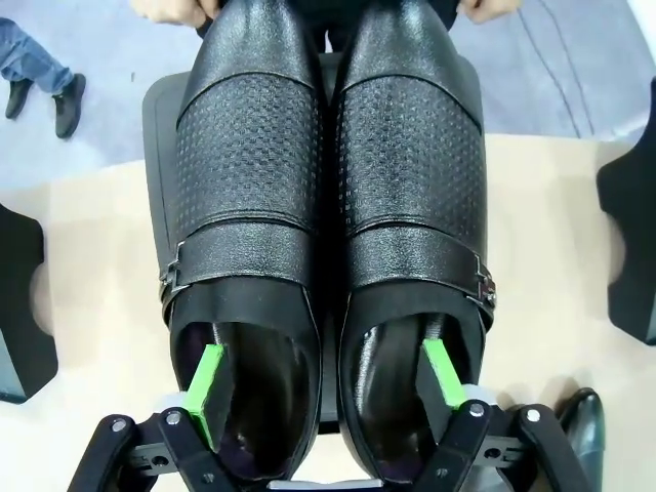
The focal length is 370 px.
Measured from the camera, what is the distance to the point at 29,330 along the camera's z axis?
27.6cm

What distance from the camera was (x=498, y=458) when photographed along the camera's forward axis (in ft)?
0.297

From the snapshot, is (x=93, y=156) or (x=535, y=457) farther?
(x=93, y=156)

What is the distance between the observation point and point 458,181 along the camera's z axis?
15.2cm

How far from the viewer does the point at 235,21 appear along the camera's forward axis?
0.166 m

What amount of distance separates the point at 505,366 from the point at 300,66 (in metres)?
0.304

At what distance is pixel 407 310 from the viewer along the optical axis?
0.411ft

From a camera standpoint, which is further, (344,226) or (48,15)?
(48,15)

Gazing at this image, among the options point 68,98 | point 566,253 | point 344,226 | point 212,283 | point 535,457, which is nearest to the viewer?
point 535,457

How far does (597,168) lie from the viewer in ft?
1.052

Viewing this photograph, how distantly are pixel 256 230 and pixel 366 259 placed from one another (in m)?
0.041

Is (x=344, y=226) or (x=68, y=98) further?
(x=68, y=98)

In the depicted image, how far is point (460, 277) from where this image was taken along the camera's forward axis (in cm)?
13.3

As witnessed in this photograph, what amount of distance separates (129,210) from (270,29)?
0.769 feet

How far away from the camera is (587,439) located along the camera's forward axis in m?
0.261

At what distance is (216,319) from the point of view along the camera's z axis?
0.122 meters

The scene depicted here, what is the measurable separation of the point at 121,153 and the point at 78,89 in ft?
1.293

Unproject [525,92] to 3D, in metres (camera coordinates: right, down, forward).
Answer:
(0.779, -0.626, 1.226)

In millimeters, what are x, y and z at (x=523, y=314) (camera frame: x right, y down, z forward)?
(183, 58, 312)

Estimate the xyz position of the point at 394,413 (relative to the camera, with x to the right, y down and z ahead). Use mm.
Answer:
(27, 65, 138)

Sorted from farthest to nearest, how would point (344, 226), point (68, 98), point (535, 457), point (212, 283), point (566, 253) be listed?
point (68, 98)
point (566, 253)
point (344, 226)
point (212, 283)
point (535, 457)

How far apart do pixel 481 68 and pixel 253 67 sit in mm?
1393

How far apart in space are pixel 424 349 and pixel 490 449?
45 millimetres
